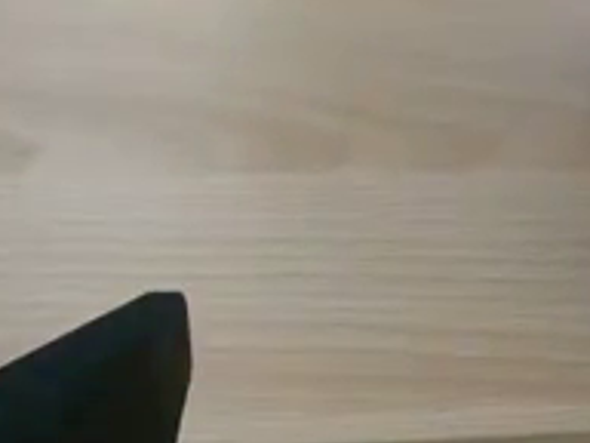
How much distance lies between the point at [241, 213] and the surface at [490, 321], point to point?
8.2 cm
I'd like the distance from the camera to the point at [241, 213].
30.8 cm
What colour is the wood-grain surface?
Light beige
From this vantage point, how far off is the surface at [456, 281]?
29.2 cm
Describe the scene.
A pale surface with a wood-grain pattern fills most of the view. A dark, angular shape, probably part of the gripper, comes in at the lower left. Nothing else is clearly visible.
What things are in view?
A wood-grain surface and a dark gripper part
